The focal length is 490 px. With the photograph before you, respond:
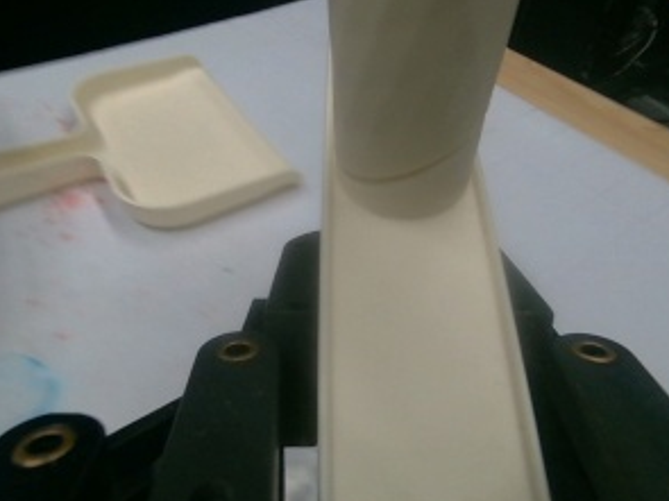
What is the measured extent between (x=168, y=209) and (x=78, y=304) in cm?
6.6

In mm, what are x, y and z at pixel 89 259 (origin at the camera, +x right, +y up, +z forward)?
(-131, -5, 266)

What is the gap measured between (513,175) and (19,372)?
0.965 ft

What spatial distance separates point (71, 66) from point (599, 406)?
1.498 ft

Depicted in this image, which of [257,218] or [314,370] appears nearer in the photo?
[314,370]

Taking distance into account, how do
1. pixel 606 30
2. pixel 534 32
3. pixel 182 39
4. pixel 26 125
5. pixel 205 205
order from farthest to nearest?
1. pixel 606 30
2. pixel 534 32
3. pixel 182 39
4. pixel 26 125
5. pixel 205 205

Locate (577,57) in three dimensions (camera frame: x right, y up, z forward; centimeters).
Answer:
(69.7, 55.3, 139.7)

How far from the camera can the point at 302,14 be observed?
48.4 cm

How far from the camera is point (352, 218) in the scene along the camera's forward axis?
95 millimetres

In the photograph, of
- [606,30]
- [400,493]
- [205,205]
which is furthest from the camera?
[606,30]

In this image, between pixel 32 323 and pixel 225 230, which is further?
pixel 225 230

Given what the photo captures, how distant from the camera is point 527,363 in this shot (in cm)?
7.6

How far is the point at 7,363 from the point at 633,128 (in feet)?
1.462

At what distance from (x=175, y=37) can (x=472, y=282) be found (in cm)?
44.3

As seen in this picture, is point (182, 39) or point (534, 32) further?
point (534, 32)

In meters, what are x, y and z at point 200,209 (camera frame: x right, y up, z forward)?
(-0.075, 0.023, 0.278)

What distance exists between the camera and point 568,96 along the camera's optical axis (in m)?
0.418

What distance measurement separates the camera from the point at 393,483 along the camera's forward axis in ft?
0.204

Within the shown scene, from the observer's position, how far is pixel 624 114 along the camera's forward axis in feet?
1.315

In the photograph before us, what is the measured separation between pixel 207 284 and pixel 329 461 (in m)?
0.201

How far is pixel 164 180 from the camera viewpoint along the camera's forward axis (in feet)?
1.020

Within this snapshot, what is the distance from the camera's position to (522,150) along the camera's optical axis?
33.8 cm

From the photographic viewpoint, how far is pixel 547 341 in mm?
76
